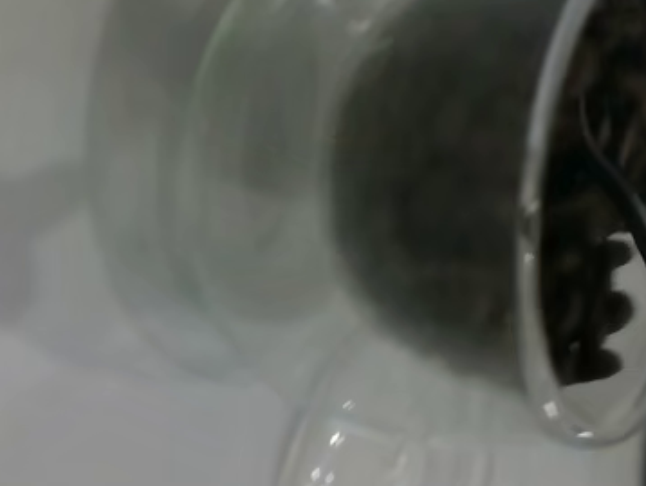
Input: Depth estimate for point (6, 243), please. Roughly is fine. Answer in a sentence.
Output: Point (6, 243) sits 0.19 m from the camera.
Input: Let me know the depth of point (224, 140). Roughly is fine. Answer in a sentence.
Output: The depth of point (224, 140) is 0.23 m.
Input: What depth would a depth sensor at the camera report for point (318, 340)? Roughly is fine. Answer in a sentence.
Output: Measured from the camera, point (318, 340) is 0.26 m away.
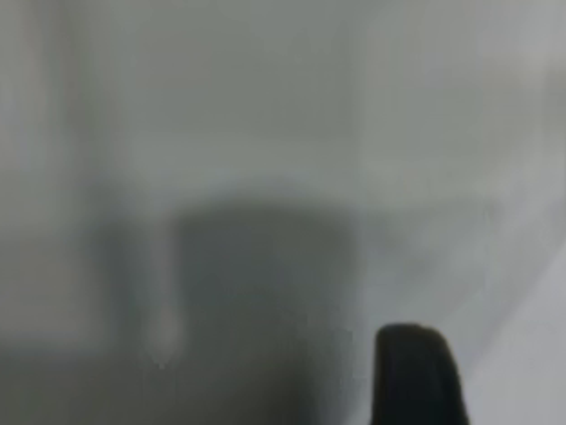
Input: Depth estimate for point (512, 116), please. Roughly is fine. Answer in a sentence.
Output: Point (512, 116) sits 0.17 m from the camera.
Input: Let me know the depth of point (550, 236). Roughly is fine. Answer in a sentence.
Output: The depth of point (550, 236) is 0.18 m.
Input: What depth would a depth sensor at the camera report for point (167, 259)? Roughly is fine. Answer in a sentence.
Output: Measured from the camera, point (167, 259) is 0.12 m away.
